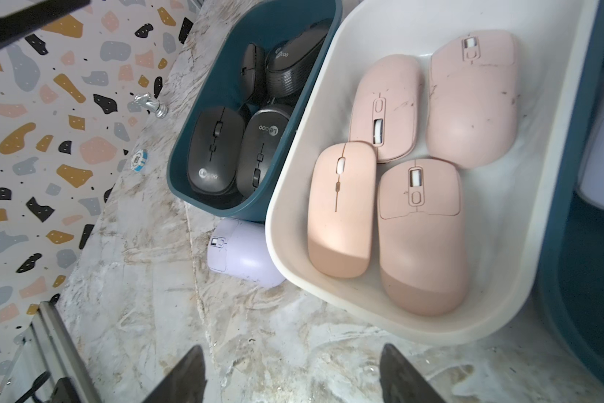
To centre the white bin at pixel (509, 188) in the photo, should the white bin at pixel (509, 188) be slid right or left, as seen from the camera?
left
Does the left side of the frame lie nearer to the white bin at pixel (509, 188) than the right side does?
no
